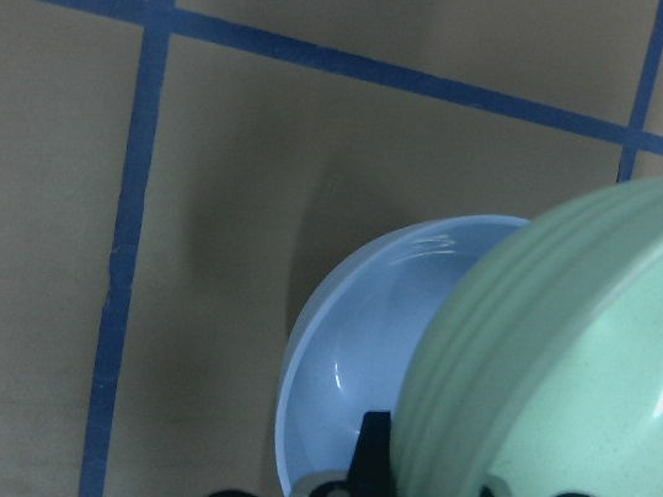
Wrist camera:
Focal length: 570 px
At what distance from the camera does point 373,44 appear in millimetres? Roughly is fine.
Answer: 249
Please report the distance between the lens and point 394,129. (in millimetres) Roughly is fine.
Answer: 259
Guess how far point 39,396 is from the lens. (in millimetres) Roughly is fine.
Answer: 241
Please report the distance between the lens and point 9,254. (in millimetres) Roughly is fine.
Answer: 227
